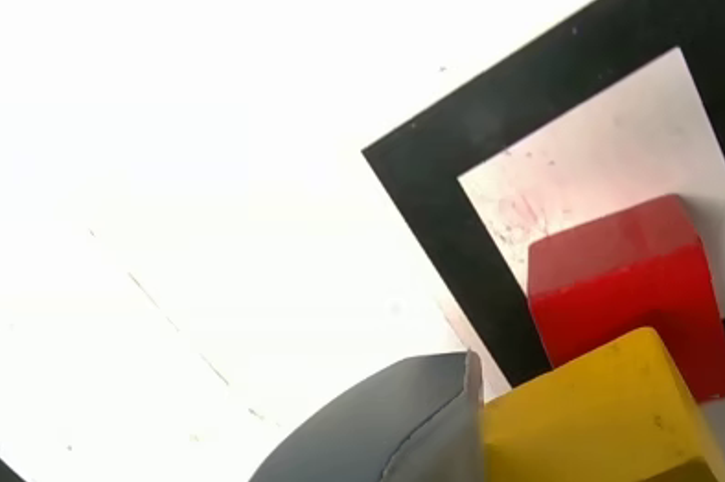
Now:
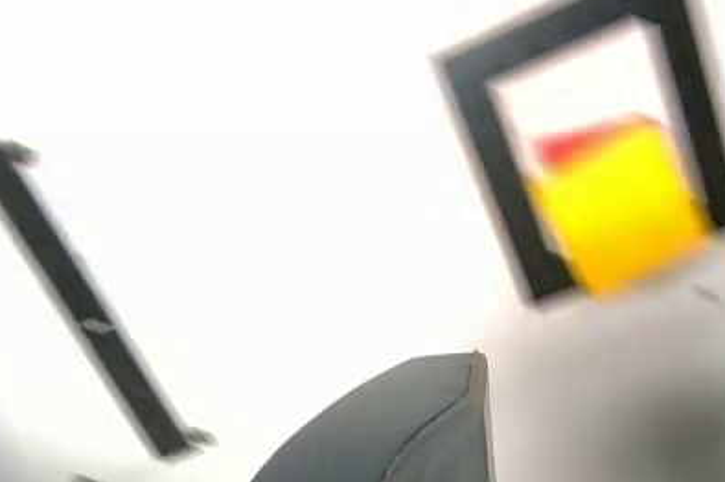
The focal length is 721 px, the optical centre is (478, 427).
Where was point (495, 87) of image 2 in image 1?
[459, 182]
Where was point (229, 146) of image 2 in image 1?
[120, 301]
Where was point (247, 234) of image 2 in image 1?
[171, 399]
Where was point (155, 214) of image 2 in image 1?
[56, 388]
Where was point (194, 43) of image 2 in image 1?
[38, 179]
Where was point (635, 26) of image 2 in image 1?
[660, 67]
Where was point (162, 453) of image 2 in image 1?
out of view
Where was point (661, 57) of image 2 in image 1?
[705, 108]
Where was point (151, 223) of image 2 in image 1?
[55, 398]
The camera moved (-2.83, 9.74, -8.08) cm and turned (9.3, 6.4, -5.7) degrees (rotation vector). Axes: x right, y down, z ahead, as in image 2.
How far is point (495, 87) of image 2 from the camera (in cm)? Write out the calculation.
Same point in image 1: (459, 182)
Lens distortion: small
Corrected for the turn = (459, 182) rotated by (-9.3, -6.4, 5.7) degrees = (398, 301)
Shift in y = 301 - 87 = 214 px
Pixels from centre = 301 - 427 = -126 px
Depth = (focal length * move down - pixels from centre * move ahead) / shift = (721 * 9.74 - (-126) * (-8.08)) / 214 = (7022.54 - 1018.08) / 214 = 6004.46 / 214 = 28.1 cm
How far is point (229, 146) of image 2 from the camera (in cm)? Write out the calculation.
Same point in image 1: (120, 301)
Lens distortion: small
Corrected for the turn = (120, 301) rotated by (-9.3, -6.4, 5.7) degrees = (31, 375)
Shift in y = 375 - 146 = 229 px
Pixels from centre = 375 - 427 = -52 px
Depth = (focal length * move down - pixels from centre * move ahead) / shift = (721 * 9.74 - (-52) * (-8.08)) / 229 = (7022.54 - 420.16) / 229 = 6602.38 / 229 = 28.8 cm
